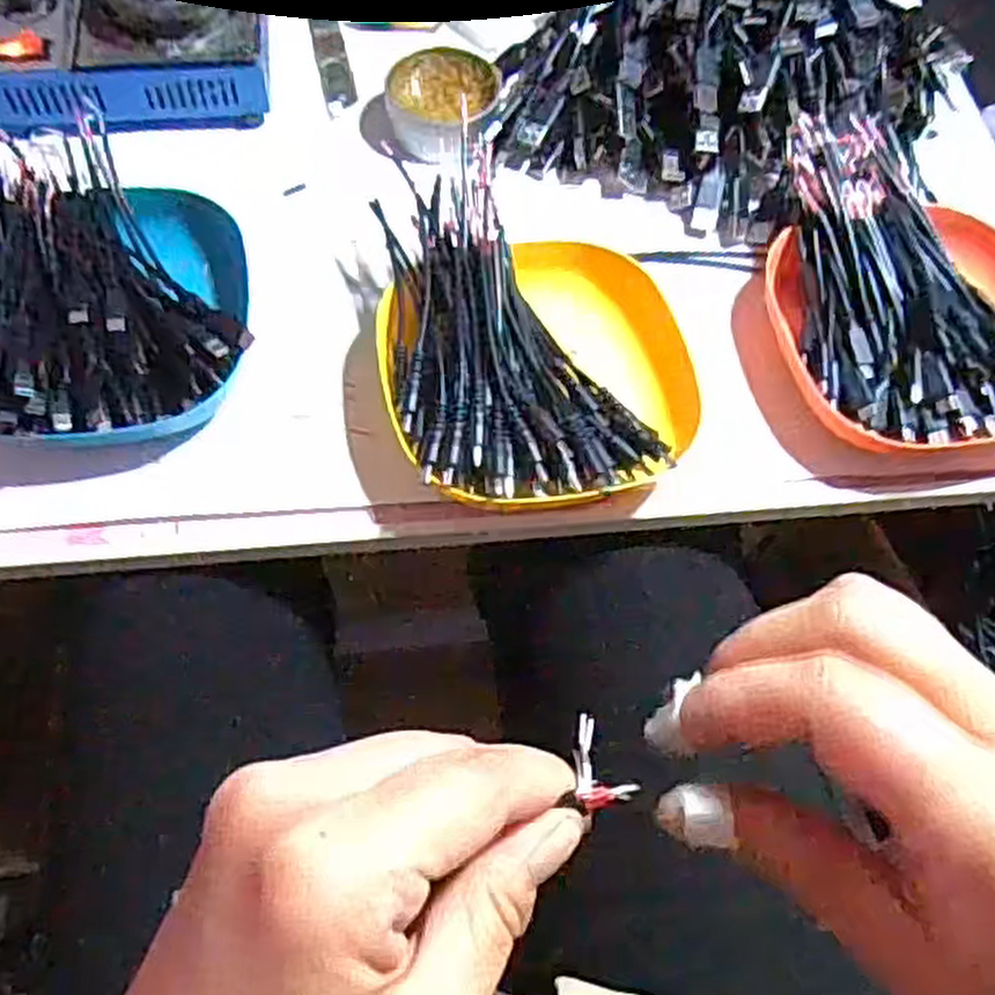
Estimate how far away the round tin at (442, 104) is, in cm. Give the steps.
Endpoints: (441, 46), (441, 162)
True span ≈ 6.5 cm
Apparent span = 162 − 46 = 116 px
Focal length ≈ 910 px
Distance from the camera = focal length × true span / apparent span = 910 × 6.5 / 116 = 51.0 cm
